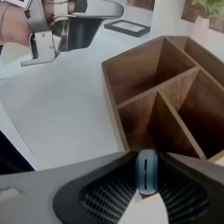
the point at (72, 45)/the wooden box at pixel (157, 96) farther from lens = point at (72, 45)
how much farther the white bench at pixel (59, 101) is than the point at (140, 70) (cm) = 4.5
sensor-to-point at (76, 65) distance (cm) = 33.8
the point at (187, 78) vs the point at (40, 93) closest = point at (187, 78)
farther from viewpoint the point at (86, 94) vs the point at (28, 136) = point at (86, 94)
